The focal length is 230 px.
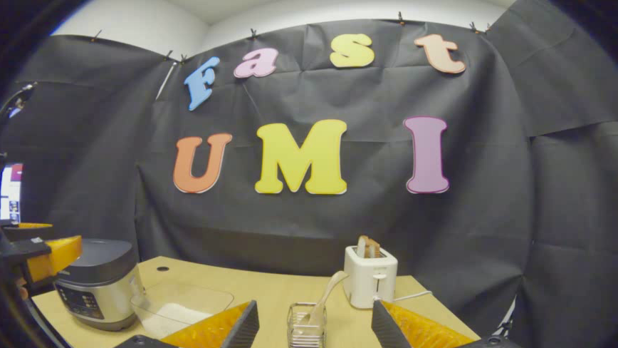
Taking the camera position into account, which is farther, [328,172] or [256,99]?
[256,99]

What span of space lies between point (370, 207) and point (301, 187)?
0.26m

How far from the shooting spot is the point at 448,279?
64.1 centimetres

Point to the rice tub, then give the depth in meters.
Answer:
[181,306], 0.444 meters

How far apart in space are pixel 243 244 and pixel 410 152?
71.8 centimetres

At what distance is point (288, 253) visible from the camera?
31.57 inches

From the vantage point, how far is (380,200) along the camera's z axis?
0.74 metres

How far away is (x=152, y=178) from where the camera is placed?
3.307 feet

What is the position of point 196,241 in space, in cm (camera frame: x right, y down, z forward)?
(-50.0, 31.1, 90.5)

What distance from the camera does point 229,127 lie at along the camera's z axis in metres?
1.01

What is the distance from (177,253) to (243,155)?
614mm

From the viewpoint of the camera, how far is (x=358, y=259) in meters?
0.57

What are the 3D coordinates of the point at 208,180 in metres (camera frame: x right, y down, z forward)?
(-0.434, 0.017, 0.954)

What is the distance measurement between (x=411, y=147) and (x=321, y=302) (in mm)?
600

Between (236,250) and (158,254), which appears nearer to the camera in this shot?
(236,250)

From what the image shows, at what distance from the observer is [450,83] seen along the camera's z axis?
28.48 inches

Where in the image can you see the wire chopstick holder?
(307, 329)

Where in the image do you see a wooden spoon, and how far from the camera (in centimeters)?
(323, 295), 39.1 centimeters

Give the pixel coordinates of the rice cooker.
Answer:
(99, 288)

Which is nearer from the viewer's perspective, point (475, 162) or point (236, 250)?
point (475, 162)

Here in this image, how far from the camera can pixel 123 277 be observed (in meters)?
0.32

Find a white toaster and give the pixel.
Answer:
(369,276)
